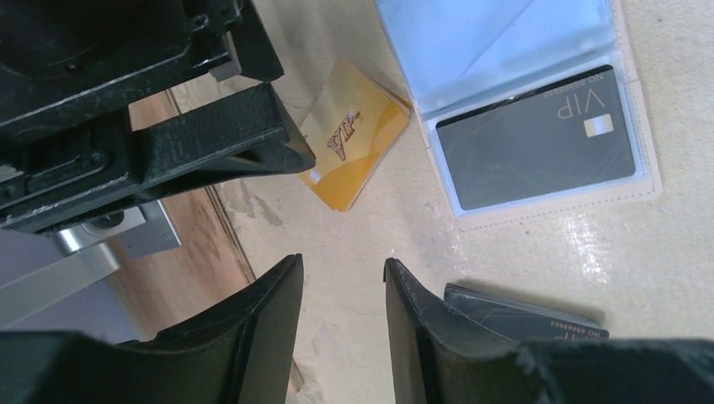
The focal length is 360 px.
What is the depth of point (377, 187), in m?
0.24
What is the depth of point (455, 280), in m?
0.24
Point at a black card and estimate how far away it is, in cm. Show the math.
Position in the image: (541, 143)
Endpoints: (523, 94), (554, 192)
Apparent span = sqrt((554 - 523)^2 + (192 - 94)^2) = 103 px
Real span ≈ 5.5 cm
Distance from the camera = focal length * real span / apparent span = 360 * 5.5 / 103 = 19.2 cm
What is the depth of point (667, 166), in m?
0.17
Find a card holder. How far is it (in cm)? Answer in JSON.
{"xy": [531, 113], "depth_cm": 18.3}
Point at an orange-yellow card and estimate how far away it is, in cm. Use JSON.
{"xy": [358, 118], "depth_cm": 22.1}
